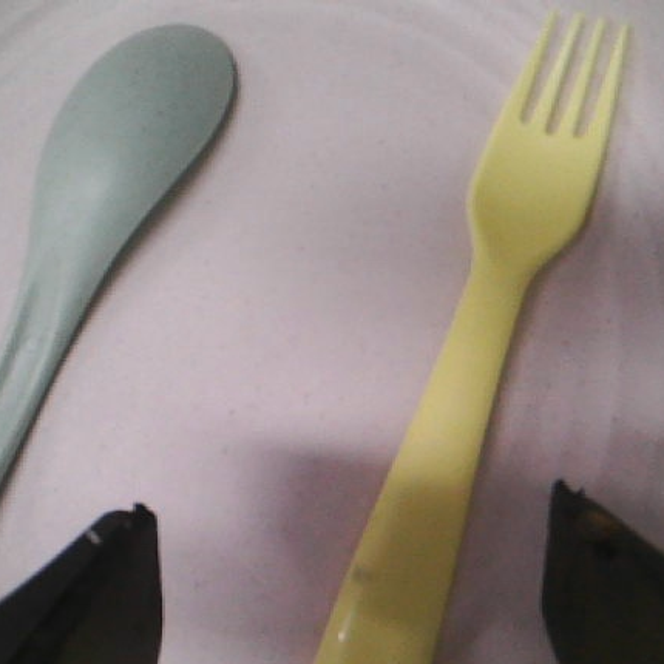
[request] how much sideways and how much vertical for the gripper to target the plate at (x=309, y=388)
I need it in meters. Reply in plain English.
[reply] Centering the claw on the plate at (x=309, y=388) means moving it 0.009 m left and 0.003 m up.
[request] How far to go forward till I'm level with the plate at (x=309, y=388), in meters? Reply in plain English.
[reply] Looking down the gripper's axis, the fingertips are behind the plate at (x=309, y=388) by 0.060 m.
